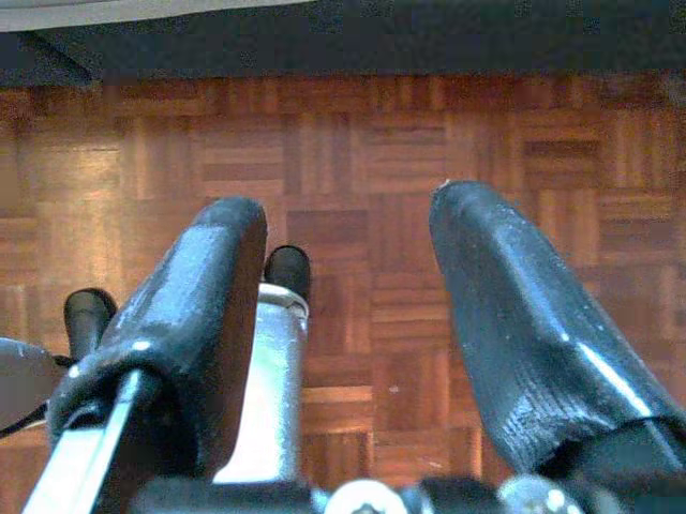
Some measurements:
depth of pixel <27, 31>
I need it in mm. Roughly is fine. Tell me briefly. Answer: Pixel <27, 31> sits about 453 millimetres away.
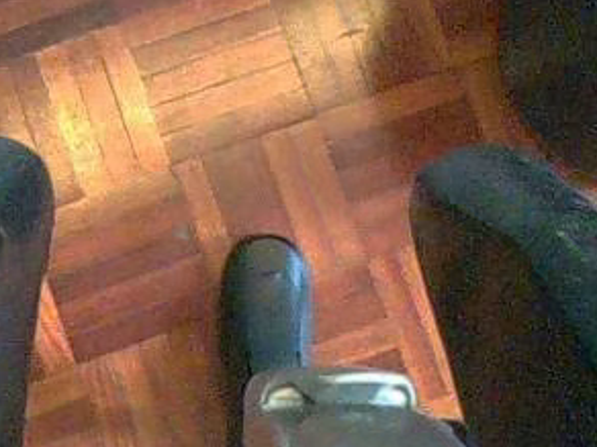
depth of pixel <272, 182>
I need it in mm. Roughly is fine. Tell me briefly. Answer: Pixel <272, 182> sits about 671 millimetres away.
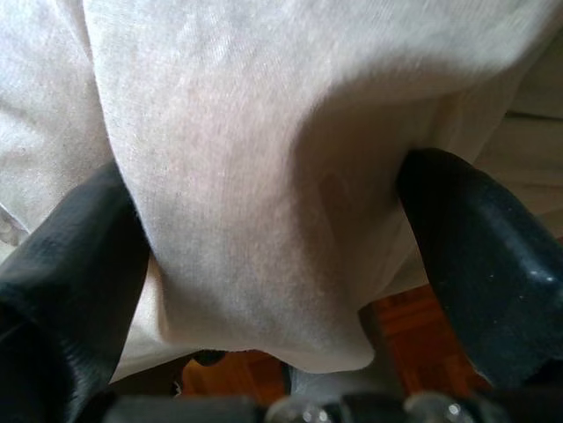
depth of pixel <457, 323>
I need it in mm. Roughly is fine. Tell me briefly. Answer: Pixel <457, 323> sits about 72 millimetres away.
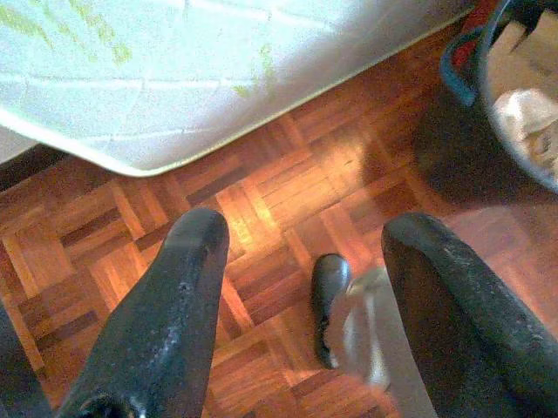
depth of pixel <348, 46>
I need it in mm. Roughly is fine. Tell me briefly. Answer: Pixel <348, 46> sits about 520 millimetres away.
